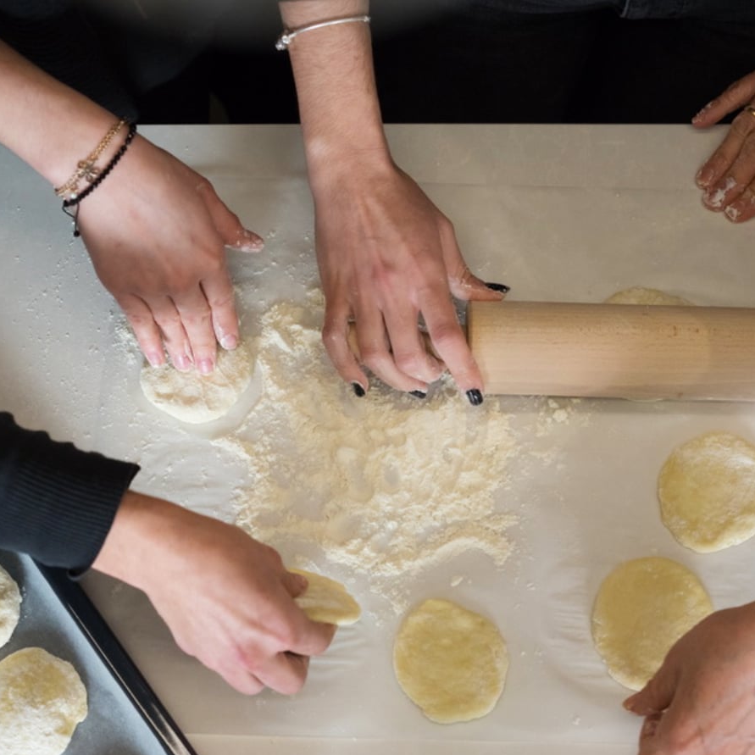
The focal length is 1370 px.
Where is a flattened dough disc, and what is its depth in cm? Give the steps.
Position in the image: (645, 616)
Edge pixels: (610, 676), (677, 563)
Apparent size = √((677 - 610)² + (676 - 563)²) = 131 px
Physical size ≈ 8.3 cm
Depth = focal length × physical size / apparent size = 1370 × 8.3 / 131 = 86.8 cm
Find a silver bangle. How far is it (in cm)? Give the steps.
Position in the image: (313, 27)
Edge pixels: (274, 41), (367, 14)
Apparent size = √((367 - 274)² + (41 - 14)²) = 97 px
Physical size ≈ 6.3 cm
Depth = focal length × physical size / apparent size = 1370 × 6.3 / 97 = 89.0 cm
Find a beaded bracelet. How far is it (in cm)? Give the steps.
Position in the image: (96, 181)
Edge pixels: (72, 235), (135, 123)
Apparent size = √((135 - 72)² + (235 - 123)²) = 129 px
Physical size ≈ 8.4 cm
Depth = focal length × physical size / apparent size = 1370 × 8.4 / 129 = 89.2 cm
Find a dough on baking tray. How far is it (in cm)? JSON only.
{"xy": [25, 713], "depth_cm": 83.6}
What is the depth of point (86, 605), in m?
0.86
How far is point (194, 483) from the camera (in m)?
0.91
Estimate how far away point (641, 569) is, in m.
0.89
